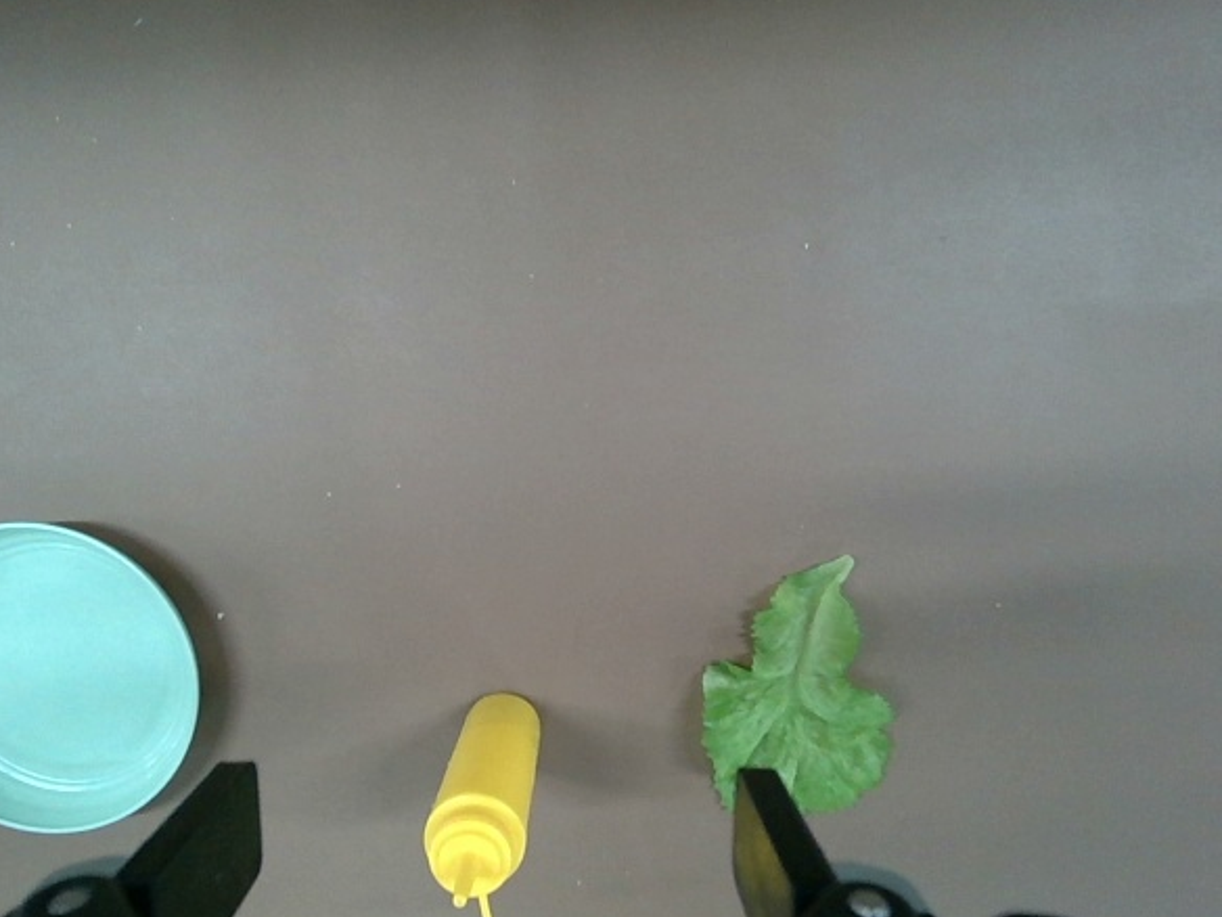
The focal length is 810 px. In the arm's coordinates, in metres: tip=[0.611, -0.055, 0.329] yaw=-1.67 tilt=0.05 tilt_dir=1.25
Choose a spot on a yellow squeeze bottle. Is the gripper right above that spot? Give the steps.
Yellow squeeze bottle: at (476, 834)
Where the gripper would land: (560, 532)
Gap right in the image ≈ -0.035 m
Gap up in the image ≈ -0.114 m
Image right, in the arm's axes = (cos(yaw), sin(yaw)) = (cos(-1.67), sin(-1.67)) = (-0.099, -0.995)
Image up, in the arm's axes = (-sin(yaw), cos(yaw)) = (0.995, -0.099)
Move = gap right * image right + gap up * image up = -0.035 * (-0.099, -0.995) + (-0.114) * (0.995, -0.099) = (-0.110, 0.046) m
Goal = tip + move = (0.611, -0.055) + (-0.110, 0.046) = (0.501, -0.009) m
Length of the move = sqrt((-0.110)^2 + 0.046^2) = 0.119 m
Lined up (within 0.02 m)? 0.119 >= 0.02, so no
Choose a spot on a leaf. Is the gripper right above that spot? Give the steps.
Leaf: at (791, 717)
Where the gripper would land: (560, 532)
Gap right in the image ≈ 0.138 m
Gap up in the image ≈ -0.113 m
Image right, in the arm's axes = (cos(yaw), sin(yaw)) = (cos(-1.67), sin(-1.67)) = (-0.099, -0.995)
Image up, in the arm's axes = (-sin(yaw), cos(yaw)) = (0.995, -0.099)
Move = gap right * image right + gap up * image up = 0.138 * (-0.099, -0.995) + (-0.113) * (0.995, -0.099) = (-0.126, -0.126) m
Goal = tip + move = (0.611, -0.055) + (-0.126, -0.126) = (0.485, -0.181) m
Length of the move = sqrt((-0.126)^2 + (-0.126)^2) = 0.178 m
Lined up (within 0.02 m)? 0.178 >= 0.02, so no
